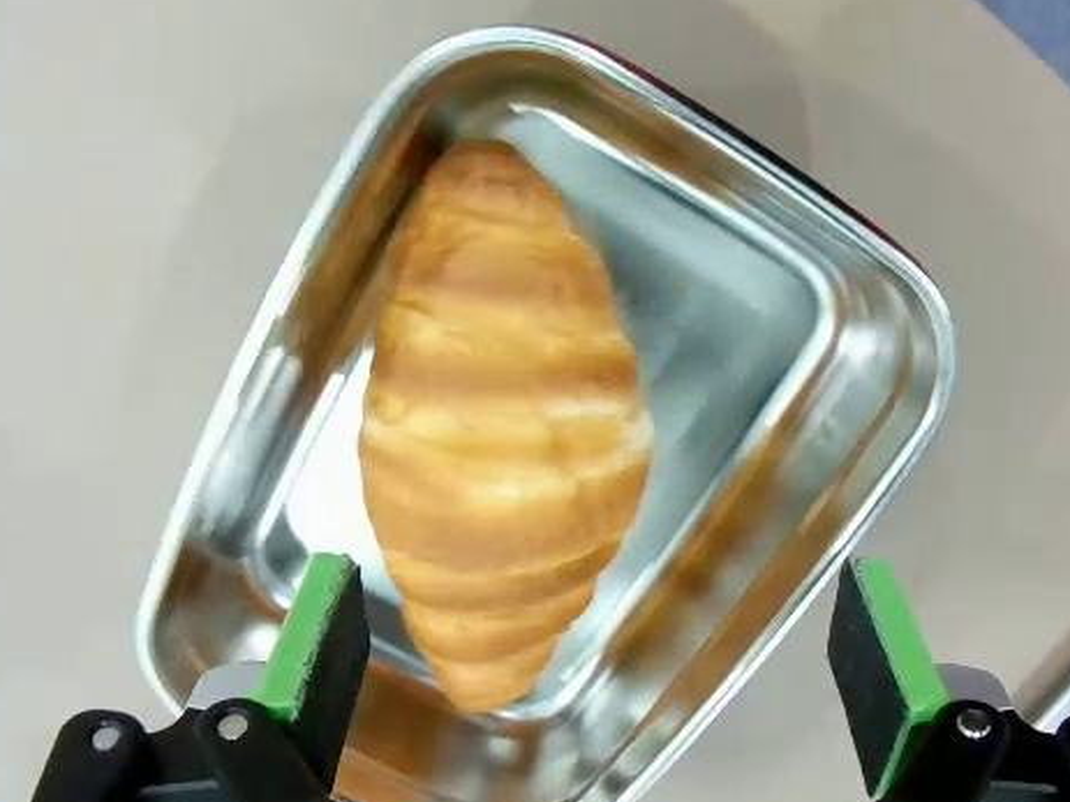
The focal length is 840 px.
Between the square steel container at pixel x=877, y=370 and the golden croissant at pixel x=500, y=414, the distance is 8.4 centimetres.
The true width of the golden croissant is 6.5 centimetres.
